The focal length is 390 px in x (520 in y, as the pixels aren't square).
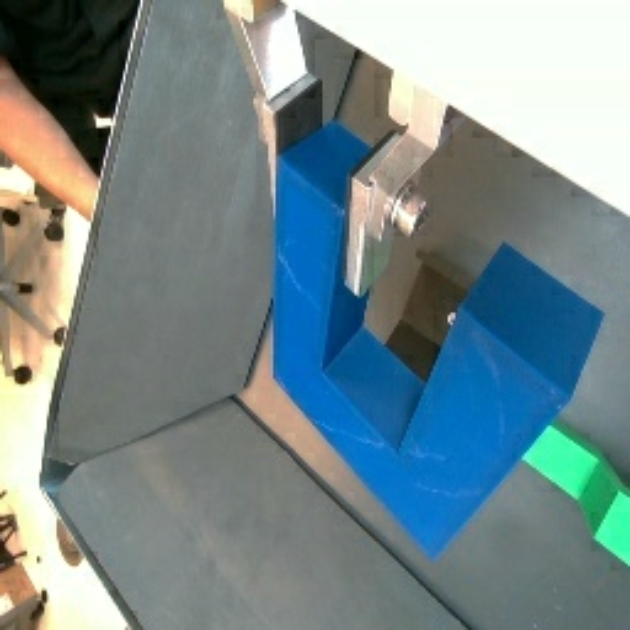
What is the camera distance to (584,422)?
1.119ft

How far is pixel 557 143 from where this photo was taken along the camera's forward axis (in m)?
0.067

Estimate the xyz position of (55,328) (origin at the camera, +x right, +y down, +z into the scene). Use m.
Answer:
(-1.287, 0.054, 1.938)

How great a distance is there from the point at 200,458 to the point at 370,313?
0.244 m

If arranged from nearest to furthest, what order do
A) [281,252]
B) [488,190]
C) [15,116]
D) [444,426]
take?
1. [444,426]
2. [281,252]
3. [488,190]
4. [15,116]

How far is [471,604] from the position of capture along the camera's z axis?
15.17 inches

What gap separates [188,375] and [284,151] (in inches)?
14.96

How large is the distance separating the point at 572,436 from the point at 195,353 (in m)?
0.391

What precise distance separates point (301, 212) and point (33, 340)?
2.550 meters

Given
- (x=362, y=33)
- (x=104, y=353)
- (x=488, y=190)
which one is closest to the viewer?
(x=362, y=33)

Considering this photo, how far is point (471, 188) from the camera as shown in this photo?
379 mm

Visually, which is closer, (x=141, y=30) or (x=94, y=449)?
(x=141, y=30)

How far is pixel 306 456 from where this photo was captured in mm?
464

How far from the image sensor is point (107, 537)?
1.399 ft

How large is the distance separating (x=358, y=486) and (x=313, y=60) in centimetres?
35.8

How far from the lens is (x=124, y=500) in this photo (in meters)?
0.446

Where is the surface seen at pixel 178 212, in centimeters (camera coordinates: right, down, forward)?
(-14.3, -8.4, 42.3)

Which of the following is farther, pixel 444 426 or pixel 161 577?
pixel 161 577

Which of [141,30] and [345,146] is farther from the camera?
[141,30]

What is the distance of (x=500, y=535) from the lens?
0.372 metres

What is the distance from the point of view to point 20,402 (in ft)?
7.336

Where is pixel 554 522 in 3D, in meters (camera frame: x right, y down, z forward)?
(0.229, 0.145, 0.352)

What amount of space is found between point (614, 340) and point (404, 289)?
0.607ft
